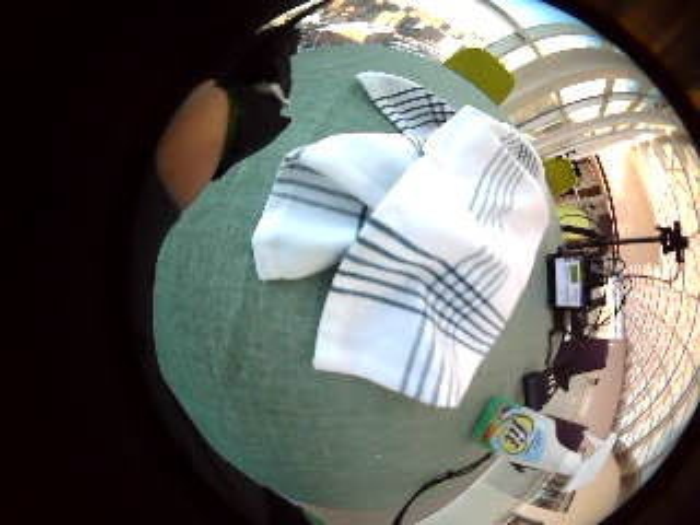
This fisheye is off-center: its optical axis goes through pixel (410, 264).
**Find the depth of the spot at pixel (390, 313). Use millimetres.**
Estimated at 107 mm.

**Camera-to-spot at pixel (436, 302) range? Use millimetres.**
127 mm.

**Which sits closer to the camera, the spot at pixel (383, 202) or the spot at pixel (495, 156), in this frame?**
I'd say the spot at pixel (383, 202).

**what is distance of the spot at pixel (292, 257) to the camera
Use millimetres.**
It's 84 mm away.

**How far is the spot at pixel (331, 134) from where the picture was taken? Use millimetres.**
That's 107 mm.

